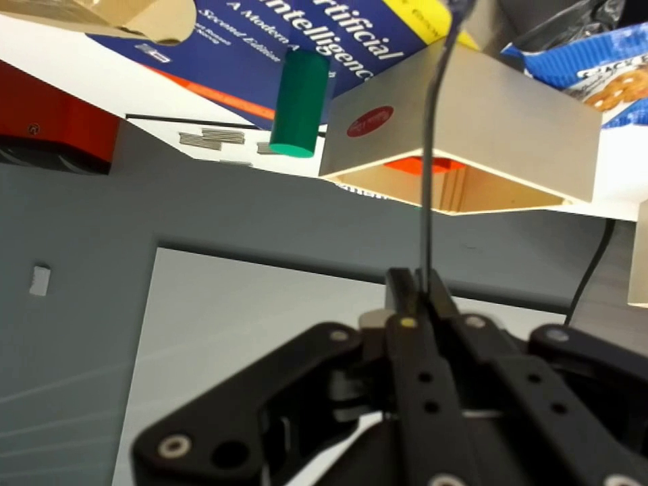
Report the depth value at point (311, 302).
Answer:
~76.1 inches
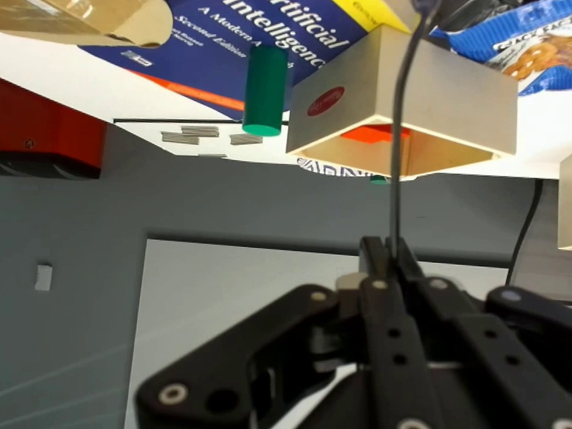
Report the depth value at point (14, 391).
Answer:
~88.6 inches
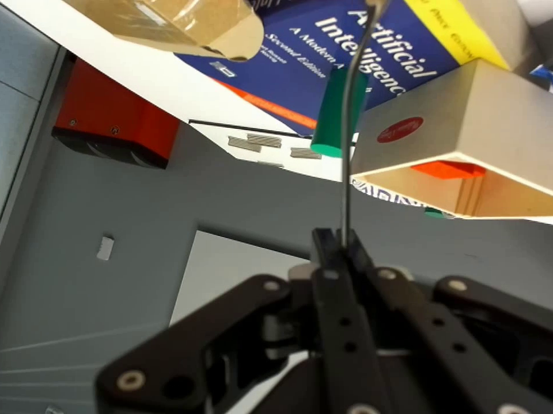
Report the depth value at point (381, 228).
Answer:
~72.9 inches
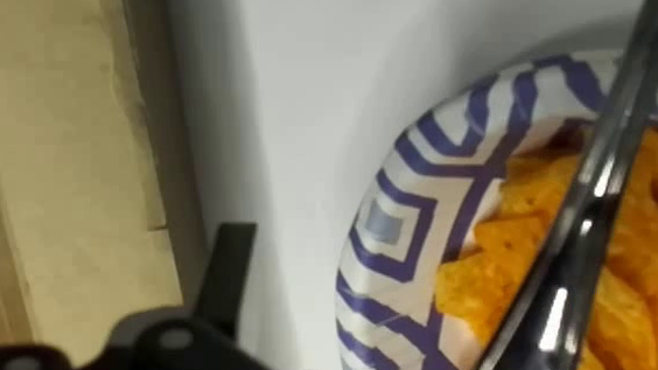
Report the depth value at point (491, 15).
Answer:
~8.6 inches
